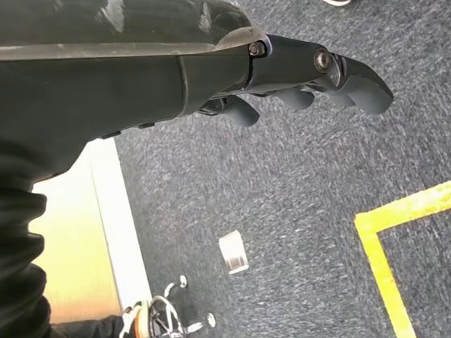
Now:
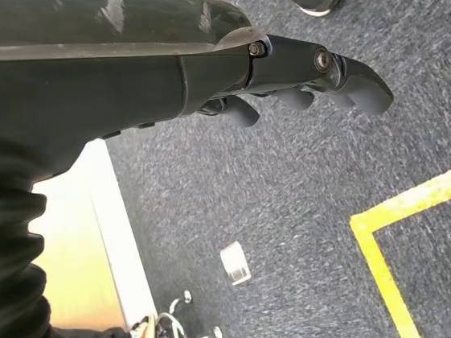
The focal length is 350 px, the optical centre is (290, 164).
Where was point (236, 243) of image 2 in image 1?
[236, 232]
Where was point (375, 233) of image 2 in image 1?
[379, 234]
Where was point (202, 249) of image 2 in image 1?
[201, 236]
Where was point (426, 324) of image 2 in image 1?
[425, 329]
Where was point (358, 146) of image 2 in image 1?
[369, 143]
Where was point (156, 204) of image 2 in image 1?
[157, 186]
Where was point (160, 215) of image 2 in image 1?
[160, 197]
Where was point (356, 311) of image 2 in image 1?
[354, 310]
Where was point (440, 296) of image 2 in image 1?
[442, 302]
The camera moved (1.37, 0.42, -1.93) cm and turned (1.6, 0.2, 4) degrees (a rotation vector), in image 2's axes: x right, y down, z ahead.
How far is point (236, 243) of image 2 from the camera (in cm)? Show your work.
In image 1: (236, 232)
Lens distortion: small
Corrected for the turn = (236, 232) rotated by (-1.6, -0.2, -4) degrees = (240, 246)
Shift in x = 240 - 236 = 4 px, too small to triangulate
Depth ≈ 113.2 cm
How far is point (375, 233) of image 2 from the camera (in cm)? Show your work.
In image 1: (379, 234)
Lens distortion: small
Corrected for the turn = (379, 234) rotated by (-1.6, -0.2, -4) degrees = (383, 238)
Shift in x = 383 - 375 = 8 px, too small to triangulate
Depth ≈ 74.6 cm
